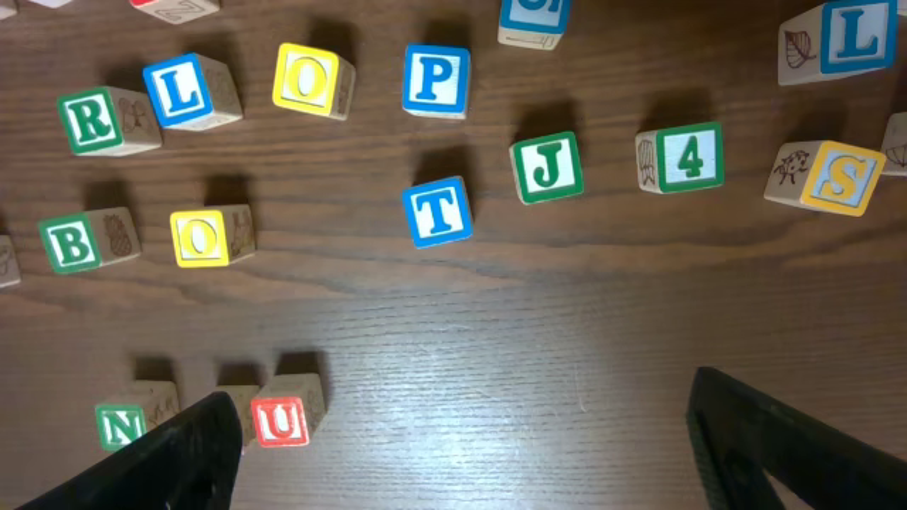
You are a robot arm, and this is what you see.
[INFO] true width of the yellow cube at pixel 316,77: 0.037 m
[INFO] the small wooden cube at pixel 89,238 grip opening: 0.030 m
[INFO] the yellow block at pixel 845,172 - width: 0.029 m
[INFO] the yellow block at pixel 845,172 to the small wooden cube at pixel 89,238 dist: 0.379 m
[INFO] camera-nearest of the yellow block at pixel 845,172 and the small wooden cube at pixel 89,238: the yellow block
